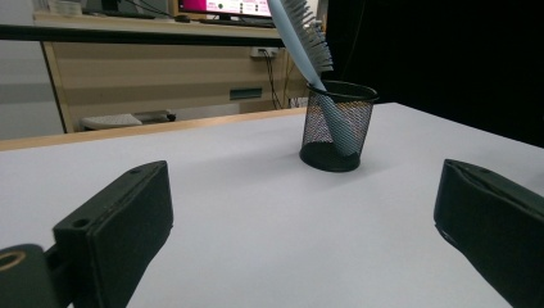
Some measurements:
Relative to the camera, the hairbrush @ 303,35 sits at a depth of 0.304 m.
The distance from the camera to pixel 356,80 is 1.553 m.
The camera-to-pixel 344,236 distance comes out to 0.244 m.
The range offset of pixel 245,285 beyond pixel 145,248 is 0.116 m.
